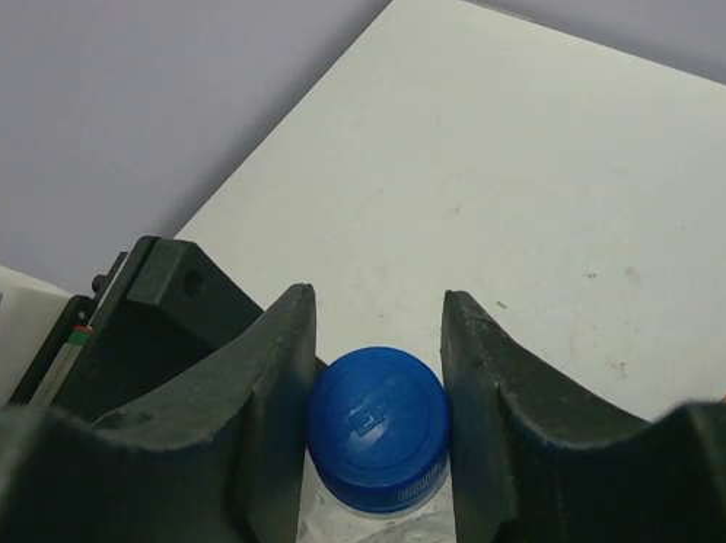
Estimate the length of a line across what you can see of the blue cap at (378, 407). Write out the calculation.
Real size ≈ 3.0 cm
Opposite edges: (378, 347), (378, 513)
Apparent size = 513 - 347 = 166 px
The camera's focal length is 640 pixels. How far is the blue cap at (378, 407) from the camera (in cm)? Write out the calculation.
Depth = focal length × real size / apparent size = 640 × 3.0 / 166 = 11.6 cm
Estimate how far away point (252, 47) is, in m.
0.776
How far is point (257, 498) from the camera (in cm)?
8.1
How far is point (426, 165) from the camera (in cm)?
74.7
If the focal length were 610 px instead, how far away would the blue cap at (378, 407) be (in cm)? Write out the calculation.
Depth = focal length × real size / apparent size = 610 × 3.0 / 166 = 11.0 cm
